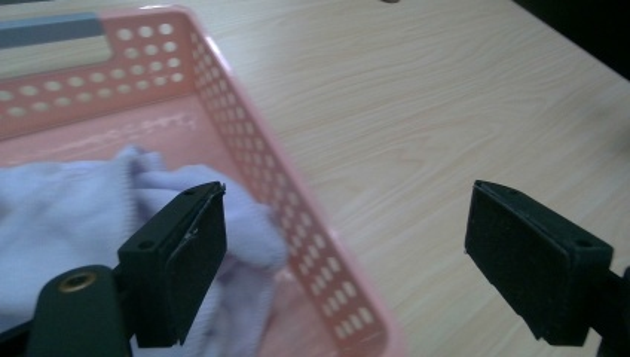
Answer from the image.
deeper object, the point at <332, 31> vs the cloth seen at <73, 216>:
the point at <332, 31>
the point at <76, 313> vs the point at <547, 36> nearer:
the point at <76, 313>
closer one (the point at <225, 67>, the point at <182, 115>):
the point at <225, 67>
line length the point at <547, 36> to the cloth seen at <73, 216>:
682 mm
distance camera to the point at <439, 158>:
333 mm
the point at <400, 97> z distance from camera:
376 mm
